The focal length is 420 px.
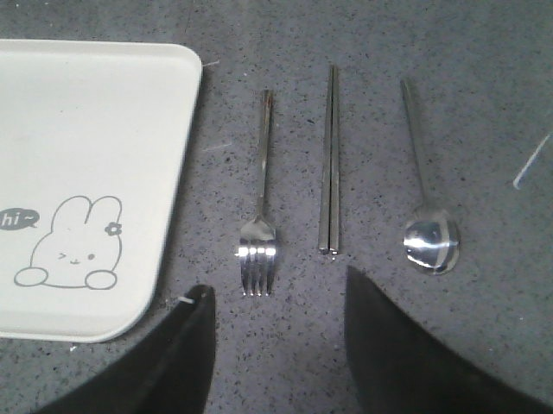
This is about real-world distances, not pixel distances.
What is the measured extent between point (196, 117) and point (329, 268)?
0.170 m

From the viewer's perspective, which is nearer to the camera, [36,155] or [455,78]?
[36,155]

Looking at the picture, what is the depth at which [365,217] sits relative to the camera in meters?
0.301

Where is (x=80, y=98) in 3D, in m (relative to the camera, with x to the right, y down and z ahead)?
(-0.165, -0.084, 0.368)

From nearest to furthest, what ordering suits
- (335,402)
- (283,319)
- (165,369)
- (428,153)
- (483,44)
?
(165,369)
(335,402)
(283,319)
(428,153)
(483,44)

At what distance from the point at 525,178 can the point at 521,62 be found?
0.132 m

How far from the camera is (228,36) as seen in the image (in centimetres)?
41.3

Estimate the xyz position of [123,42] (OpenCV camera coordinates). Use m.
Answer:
(-0.137, -0.141, 0.392)

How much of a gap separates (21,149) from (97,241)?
4.43 inches

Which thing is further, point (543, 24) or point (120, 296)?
point (543, 24)

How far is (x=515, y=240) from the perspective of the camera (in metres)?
0.290

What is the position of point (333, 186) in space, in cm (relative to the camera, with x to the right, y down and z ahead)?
(4.4, -0.8, 31.5)

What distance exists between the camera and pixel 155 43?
1.272 ft

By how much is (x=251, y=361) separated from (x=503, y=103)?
0.291 meters

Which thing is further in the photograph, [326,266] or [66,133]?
[66,133]

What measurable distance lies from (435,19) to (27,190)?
395mm

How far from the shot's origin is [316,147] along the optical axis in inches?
13.28

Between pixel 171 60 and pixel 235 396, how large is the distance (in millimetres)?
288

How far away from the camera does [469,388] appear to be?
66 millimetres

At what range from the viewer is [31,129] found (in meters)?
0.349

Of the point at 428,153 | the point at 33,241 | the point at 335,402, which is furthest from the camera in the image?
the point at 428,153

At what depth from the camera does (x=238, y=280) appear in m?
0.278

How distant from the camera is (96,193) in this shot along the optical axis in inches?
12.39
